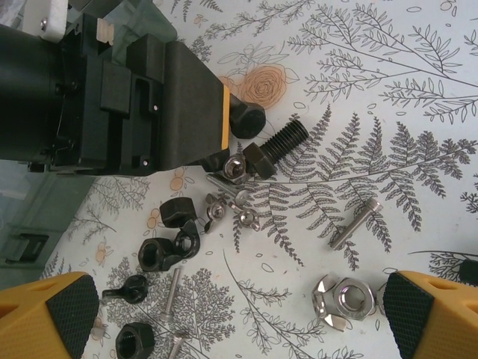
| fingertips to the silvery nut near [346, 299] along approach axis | 4.0 cm |
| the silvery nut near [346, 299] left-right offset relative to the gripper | Right by 5.5 cm |
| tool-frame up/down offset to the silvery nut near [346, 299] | Down by 5.1 cm |
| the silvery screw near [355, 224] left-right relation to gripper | Right |
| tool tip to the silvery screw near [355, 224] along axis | 6.3 cm |
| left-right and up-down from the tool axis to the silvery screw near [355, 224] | Right by 6.2 cm, down by 2.0 cm |
